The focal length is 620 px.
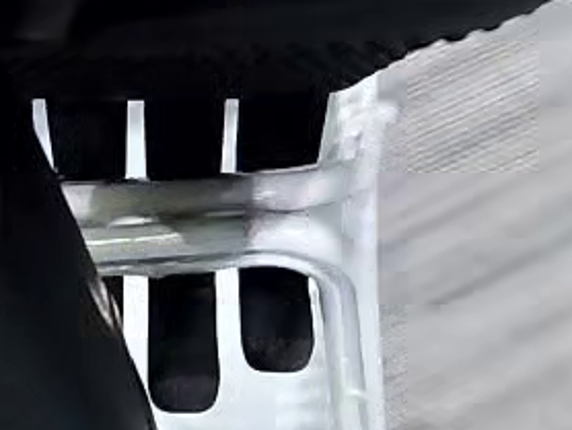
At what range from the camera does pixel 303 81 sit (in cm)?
7.5

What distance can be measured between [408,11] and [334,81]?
1.6cm

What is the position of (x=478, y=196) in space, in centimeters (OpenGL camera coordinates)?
(19.7, 1.6, -73.4)

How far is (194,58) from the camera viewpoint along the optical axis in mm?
65

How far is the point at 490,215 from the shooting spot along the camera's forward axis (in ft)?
2.384

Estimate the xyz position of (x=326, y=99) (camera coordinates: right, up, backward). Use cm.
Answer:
(0.6, 1.8, -10.6)

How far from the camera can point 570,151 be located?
763mm

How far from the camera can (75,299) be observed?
65 millimetres

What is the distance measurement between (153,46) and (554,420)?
26.73 inches

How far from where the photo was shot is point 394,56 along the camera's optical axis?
70 millimetres

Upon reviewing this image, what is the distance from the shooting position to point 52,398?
0.211ft

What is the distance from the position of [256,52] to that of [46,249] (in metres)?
0.029

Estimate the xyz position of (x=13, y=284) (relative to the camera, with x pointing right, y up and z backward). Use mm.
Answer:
(-26, -7, -56)

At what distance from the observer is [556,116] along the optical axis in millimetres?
779

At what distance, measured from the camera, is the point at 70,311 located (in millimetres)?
65

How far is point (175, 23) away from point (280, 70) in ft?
0.055
